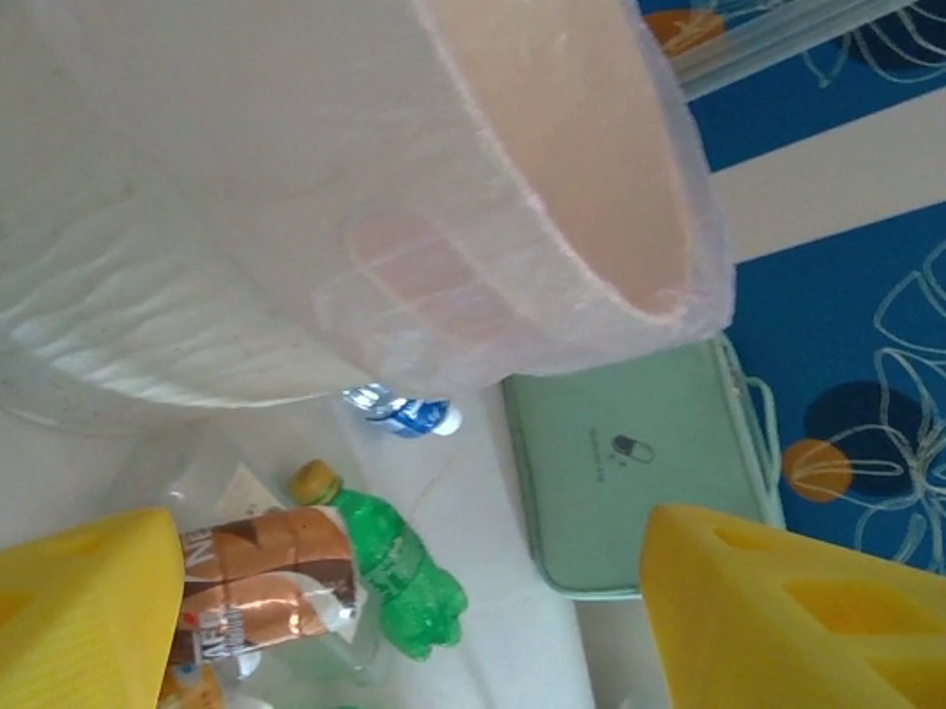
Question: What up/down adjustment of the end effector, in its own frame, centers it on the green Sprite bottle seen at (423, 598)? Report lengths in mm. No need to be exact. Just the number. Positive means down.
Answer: 319

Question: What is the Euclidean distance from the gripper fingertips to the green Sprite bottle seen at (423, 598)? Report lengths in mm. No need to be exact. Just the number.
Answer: 410

